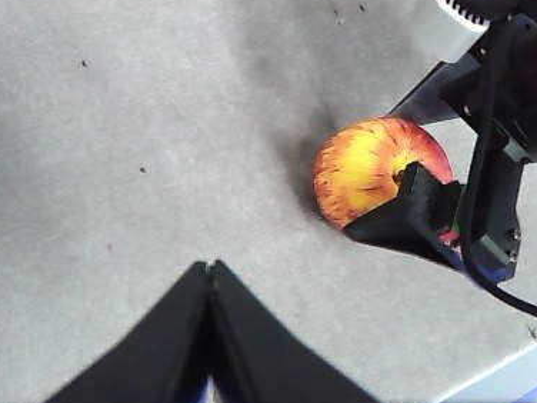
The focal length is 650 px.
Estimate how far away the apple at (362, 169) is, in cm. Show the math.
Real span ≈ 7.2 cm
Edges: (315, 191), (434, 138)
Span in pixels = √((434 - 315)² + (191 - 138)²) = 130 px
Distance = focal length · real span / span in pixels = 650 · 7.2 / 130 = 36.0 cm
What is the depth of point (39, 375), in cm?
31.1
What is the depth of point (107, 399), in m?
0.080
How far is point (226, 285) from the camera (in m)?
0.117
